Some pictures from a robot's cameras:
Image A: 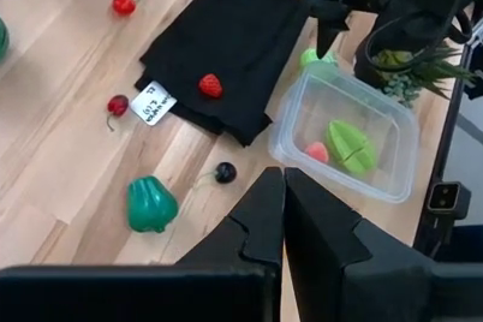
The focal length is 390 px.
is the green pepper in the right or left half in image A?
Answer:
left
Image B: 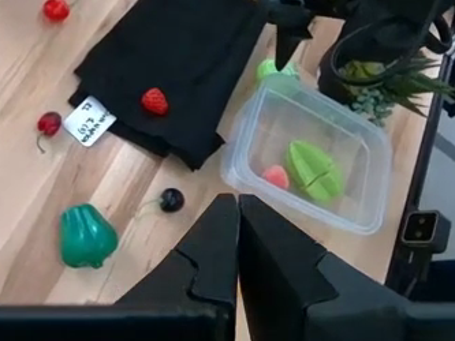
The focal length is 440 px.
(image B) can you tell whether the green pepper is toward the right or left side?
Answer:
left
